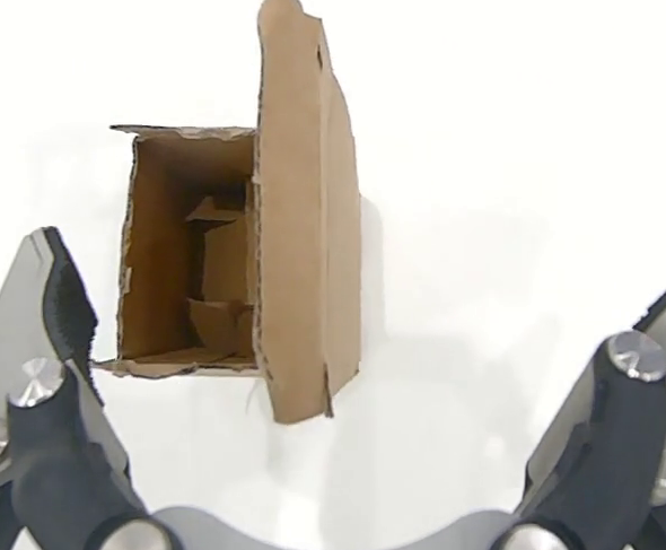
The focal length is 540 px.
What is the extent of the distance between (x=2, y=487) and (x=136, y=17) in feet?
0.895

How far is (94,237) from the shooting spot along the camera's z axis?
27.8 cm

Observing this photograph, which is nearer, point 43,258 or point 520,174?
point 43,258

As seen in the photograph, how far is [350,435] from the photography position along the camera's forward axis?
0.850 ft

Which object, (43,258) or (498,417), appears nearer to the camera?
(43,258)

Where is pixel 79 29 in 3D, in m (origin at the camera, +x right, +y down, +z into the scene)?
(-0.144, -0.136, 0.289)

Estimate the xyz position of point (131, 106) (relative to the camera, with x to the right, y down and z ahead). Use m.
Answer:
(-0.110, -0.089, 0.282)

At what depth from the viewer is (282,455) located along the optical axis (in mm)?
261

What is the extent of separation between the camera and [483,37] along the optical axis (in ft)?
0.882

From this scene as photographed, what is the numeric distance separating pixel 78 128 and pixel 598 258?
0.275m

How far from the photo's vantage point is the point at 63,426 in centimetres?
8.2

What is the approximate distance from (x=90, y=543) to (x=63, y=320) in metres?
0.049

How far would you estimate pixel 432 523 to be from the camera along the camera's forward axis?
25.2cm

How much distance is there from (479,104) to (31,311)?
23.0 centimetres

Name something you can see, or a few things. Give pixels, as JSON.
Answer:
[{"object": "carton", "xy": [185, 278]}]

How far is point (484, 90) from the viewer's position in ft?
0.874

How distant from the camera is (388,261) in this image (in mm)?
264

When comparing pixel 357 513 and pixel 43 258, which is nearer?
pixel 43 258
